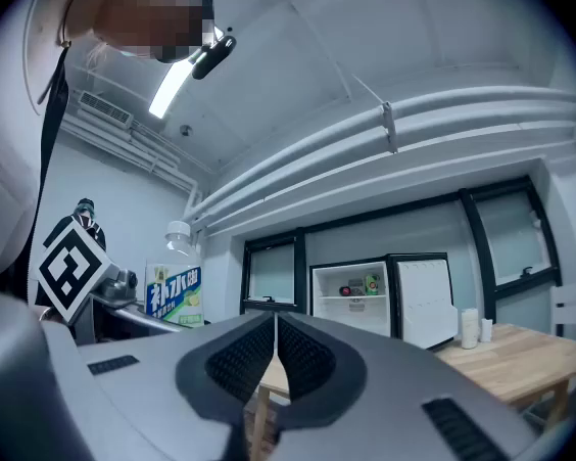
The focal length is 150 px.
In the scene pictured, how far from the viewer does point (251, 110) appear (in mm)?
1786

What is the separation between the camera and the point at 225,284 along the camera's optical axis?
178.4 cm

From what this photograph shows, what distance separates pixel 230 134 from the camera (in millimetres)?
2088

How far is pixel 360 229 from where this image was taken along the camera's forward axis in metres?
1.457

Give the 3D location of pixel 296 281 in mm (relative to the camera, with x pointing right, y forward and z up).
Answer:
(93, 1543, -528)

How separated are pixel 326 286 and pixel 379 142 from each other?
104.1cm

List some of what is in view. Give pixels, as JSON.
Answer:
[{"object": "fridge", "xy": [350, 296]}]

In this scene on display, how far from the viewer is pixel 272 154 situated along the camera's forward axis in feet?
6.325

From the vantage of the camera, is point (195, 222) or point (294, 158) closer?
point (294, 158)

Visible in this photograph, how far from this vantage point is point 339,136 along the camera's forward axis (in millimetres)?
902

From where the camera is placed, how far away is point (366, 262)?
693 millimetres

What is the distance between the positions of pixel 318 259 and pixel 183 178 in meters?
2.405

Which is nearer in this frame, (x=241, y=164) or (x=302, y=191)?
(x=302, y=191)

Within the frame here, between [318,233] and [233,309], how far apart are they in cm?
143.3

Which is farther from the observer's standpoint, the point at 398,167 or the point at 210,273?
the point at 210,273

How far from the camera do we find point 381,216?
135.0cm

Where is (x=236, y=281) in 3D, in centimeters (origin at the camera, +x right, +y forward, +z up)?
(-68.8, 192.9, -68.3)

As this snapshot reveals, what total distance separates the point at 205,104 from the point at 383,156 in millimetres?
2258
